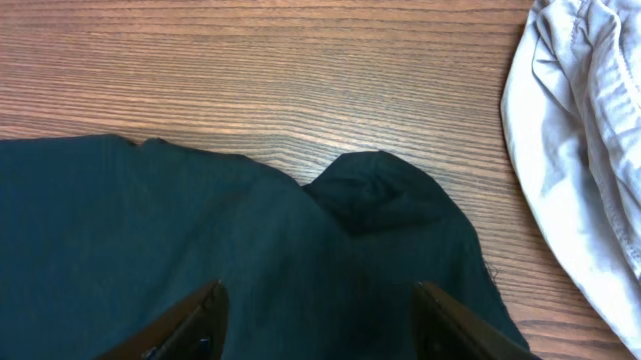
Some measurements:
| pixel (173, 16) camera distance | 27.3 cm. |
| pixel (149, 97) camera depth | 26.4 cm. |
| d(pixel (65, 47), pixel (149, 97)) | 9.5 cm. |
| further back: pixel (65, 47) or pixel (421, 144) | Pixel (65, 47). |
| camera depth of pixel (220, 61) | 26.3 cm. |
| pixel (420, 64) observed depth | 24.6 cm. |
